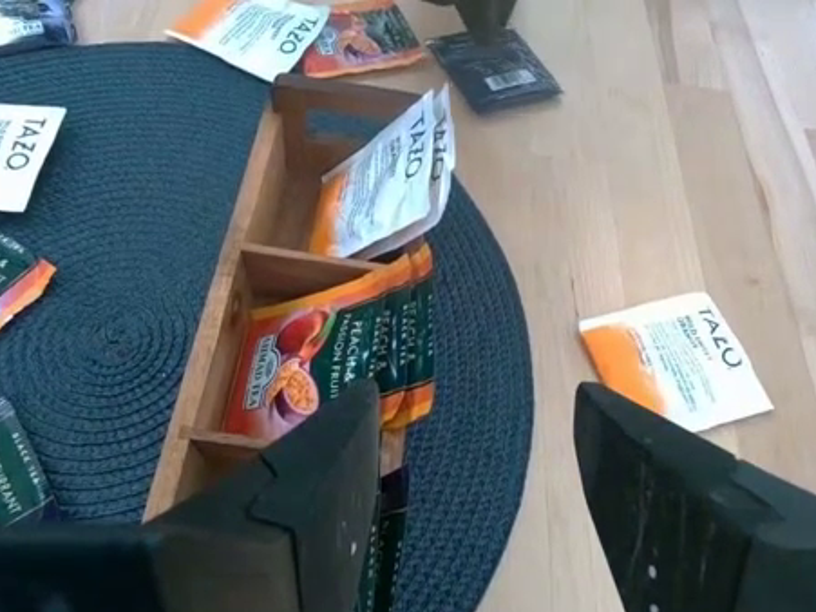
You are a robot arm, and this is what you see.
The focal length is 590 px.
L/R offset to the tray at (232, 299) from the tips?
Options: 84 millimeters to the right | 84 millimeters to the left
84 millimeters to the left
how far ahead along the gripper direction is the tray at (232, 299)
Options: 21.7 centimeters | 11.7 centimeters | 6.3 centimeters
11.7 centimeters
